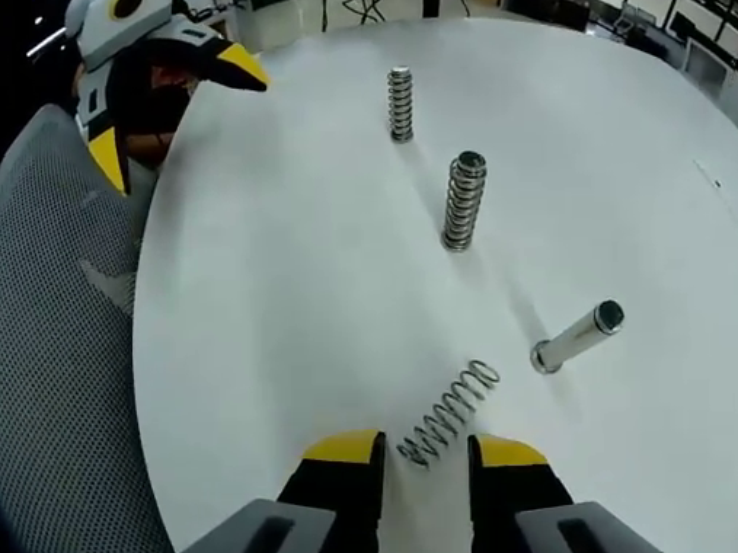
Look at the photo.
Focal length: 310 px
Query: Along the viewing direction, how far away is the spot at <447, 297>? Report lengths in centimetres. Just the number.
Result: 15
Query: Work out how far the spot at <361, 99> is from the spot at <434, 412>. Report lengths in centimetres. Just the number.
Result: 26
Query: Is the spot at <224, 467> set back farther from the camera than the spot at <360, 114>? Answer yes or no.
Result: No
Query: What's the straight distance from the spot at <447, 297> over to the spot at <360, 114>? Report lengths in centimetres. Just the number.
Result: 18
